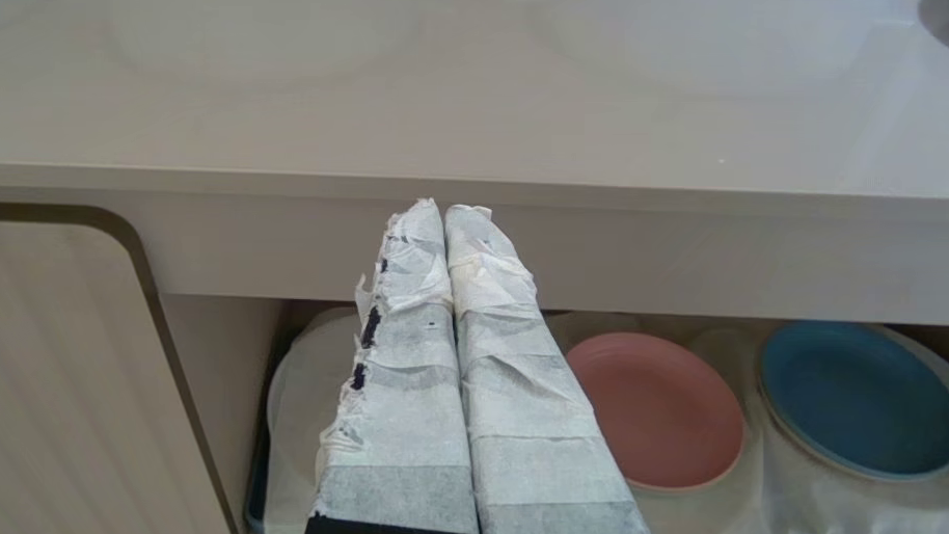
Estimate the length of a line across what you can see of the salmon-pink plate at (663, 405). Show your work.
True span ≈ 18.7 cm
Endpoints: (628, 332), (703, 486)
Apparent span = sqrt((703 - 628)^2 + (486 - 332)^2) = 171 px
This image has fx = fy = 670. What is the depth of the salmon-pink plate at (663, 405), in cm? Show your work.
Distance from the camera = focal length * true span / apparent span = 670 * 18.7 / 171 = 73.3 cm
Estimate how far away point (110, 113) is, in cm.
36.4
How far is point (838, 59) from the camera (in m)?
0.421
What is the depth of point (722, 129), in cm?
35.9
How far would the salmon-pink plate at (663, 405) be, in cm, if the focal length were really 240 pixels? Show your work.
Distance from the camera = focal length * true span / apparent span = 240 * 18.7 / 171 = 26.2 cm
